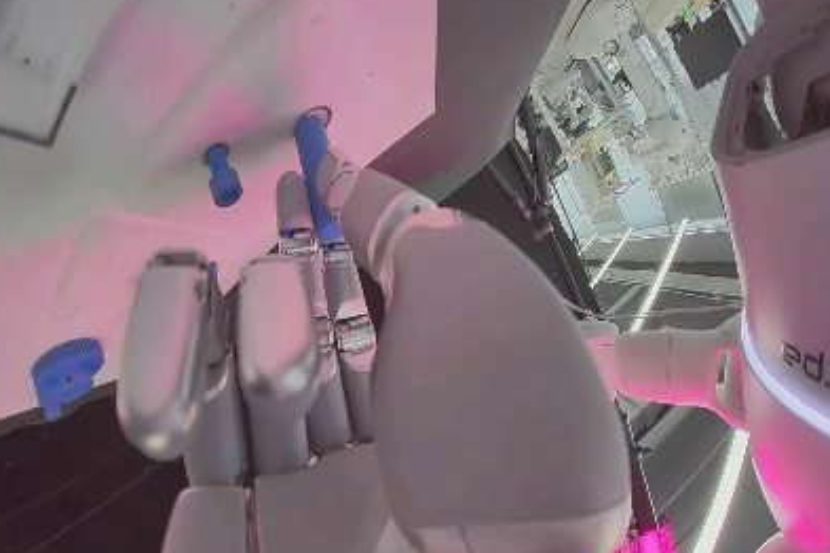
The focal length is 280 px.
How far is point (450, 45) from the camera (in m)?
0.17
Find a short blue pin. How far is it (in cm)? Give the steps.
Position in the image: (220, 172)
Edges: (214, 144), (230, 205)
Size in the image = √((230 - 214)² + (205 - 144)²) = 63 px
Actual size ≈ 2.4 cm
Distance from the camera = focal length · actual size / size in the image = 280 · 2.4 / 63 = 10.7 cm
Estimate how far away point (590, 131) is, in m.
2.55
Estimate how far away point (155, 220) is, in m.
0.11
